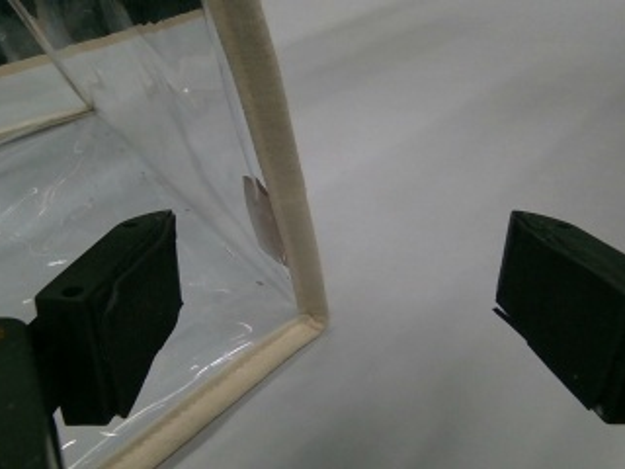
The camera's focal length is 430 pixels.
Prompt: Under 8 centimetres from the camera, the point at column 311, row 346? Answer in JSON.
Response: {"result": false}

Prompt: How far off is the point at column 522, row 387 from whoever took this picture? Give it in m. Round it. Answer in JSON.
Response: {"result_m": 0.14}

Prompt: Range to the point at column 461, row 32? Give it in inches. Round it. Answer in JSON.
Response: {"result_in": 15}

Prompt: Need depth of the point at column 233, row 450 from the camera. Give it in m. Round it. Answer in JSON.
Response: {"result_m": 0.13}

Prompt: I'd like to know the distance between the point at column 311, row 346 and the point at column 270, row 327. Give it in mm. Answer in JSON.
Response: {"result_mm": 18}

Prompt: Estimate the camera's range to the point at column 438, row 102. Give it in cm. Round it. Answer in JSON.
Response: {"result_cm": 28}

